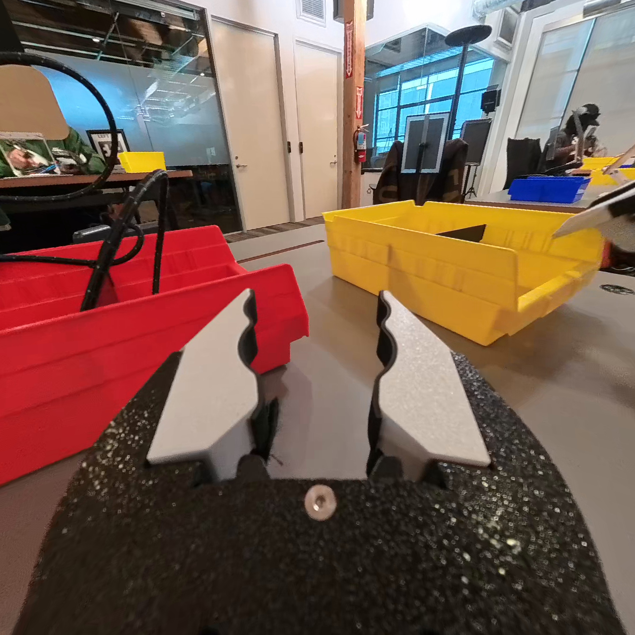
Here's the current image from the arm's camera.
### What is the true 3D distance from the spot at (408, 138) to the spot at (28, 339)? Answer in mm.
Straight line: 2056 millimeters.

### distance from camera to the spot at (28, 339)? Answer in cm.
13.5 centimeters, roughly.

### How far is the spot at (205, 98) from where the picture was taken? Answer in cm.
I'd estimate 330.7 centimeters.

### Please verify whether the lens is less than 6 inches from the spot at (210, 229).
no

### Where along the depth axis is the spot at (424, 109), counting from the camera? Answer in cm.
Approximately 486.7 centimeters.

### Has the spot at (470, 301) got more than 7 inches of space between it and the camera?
yes

